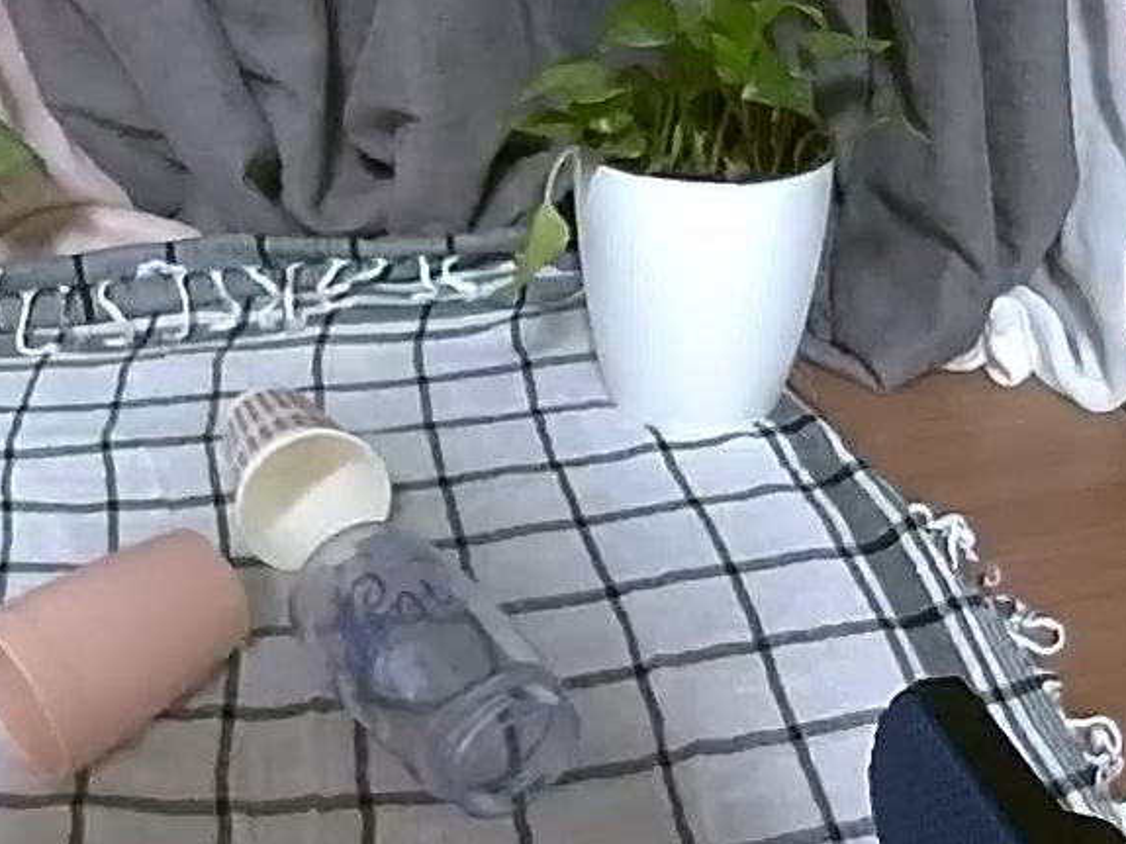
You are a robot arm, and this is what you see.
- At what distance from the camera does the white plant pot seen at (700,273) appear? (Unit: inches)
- Looks like 23.1 in.
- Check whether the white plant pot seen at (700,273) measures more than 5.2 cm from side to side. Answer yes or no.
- yes
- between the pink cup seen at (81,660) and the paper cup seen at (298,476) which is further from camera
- The paper cup is further away.
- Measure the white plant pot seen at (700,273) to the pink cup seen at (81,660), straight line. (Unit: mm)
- Estimated: 346 mm.
